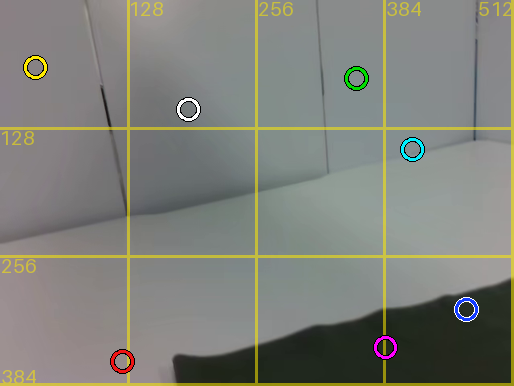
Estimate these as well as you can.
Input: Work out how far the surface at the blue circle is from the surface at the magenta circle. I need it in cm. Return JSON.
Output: {"estimate_cm": 9.7}
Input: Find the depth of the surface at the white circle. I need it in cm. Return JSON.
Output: {"estimate_cm": 81.7}
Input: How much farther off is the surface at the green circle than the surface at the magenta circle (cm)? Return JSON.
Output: {"estimate_cm": 50.3}
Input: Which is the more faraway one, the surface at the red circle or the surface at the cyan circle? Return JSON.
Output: {"estimate": "surface at the cyan circle"}
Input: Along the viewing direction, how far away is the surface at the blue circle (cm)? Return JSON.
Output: {"estimate_cm": 45.6}
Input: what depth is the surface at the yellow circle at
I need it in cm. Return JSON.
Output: {"estimate_cm": 72.6}
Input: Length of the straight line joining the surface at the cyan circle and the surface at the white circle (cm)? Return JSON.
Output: {"estimate_cm": 48.6}
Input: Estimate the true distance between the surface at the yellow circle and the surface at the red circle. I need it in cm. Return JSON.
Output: {"estimate_cm": 48.7}
